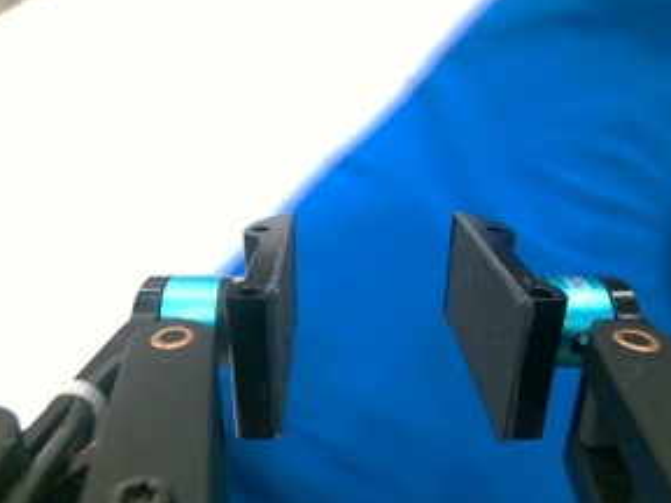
Input: How far off is the point at (411, 5) from whoever took this picture?
A: 0.181 m
B: 0.312 m
C: 0.106 m
Output: B
Input: which one closer to camera, the point at (171, 66) or the point at (259, 178)?
A: the point at (171, 66)
B: the point at (259, 178)
Output: B
Input: I need to know if the point at (145, 145) is closer than 0.6 m to the camera.
A: Yes
B: No
Output: A
Input: Verify: the point at (138, 154) has smaller depth from the camera than the point at (478, 192).
A: No
B: Yes
Output: A
Input: Estimate depth: the point at (585, 126).
A: 0.208 m
B: 0.109 m
Output: A
Input: Tell me the distance between the point at (411, 5) and the point at (585, 126).
A: 0.155 m
B: 0.274 m
Output: A
